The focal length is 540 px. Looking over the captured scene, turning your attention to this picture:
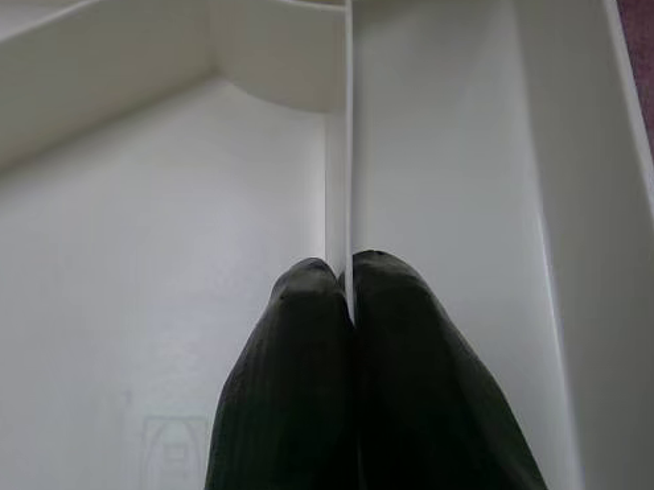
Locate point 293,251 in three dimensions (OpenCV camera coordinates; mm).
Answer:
(-8, 2, 128)

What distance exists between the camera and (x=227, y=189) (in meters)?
0.136

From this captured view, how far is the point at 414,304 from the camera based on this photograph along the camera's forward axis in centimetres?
7.4

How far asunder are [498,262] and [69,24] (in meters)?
0.116

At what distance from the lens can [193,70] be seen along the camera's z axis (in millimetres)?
143

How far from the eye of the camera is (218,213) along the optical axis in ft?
0.437

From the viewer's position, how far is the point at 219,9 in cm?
12.6

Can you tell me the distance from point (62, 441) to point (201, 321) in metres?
0.039

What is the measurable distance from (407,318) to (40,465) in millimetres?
91

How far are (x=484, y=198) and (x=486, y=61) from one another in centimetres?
4.2

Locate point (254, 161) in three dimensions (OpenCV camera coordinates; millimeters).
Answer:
(-19, -22, 138)

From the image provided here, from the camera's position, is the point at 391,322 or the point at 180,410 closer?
the point at 391,322

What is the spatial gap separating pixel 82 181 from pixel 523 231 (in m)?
0.113

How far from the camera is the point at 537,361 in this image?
0.397 feet

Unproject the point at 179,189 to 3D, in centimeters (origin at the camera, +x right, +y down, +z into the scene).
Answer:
(-3.8, -1.4, 13.6)

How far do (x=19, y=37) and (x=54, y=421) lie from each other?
88mm

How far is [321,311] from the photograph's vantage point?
0.073 m

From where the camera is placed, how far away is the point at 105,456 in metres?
0.112

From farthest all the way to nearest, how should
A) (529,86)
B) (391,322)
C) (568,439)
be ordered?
(529,86)
(568,439)
(391,322)

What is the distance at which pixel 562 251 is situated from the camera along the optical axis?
126 mm

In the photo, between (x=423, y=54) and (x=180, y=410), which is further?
(x=423, y=54)

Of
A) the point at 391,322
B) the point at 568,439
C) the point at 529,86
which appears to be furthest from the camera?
the point at 529,86
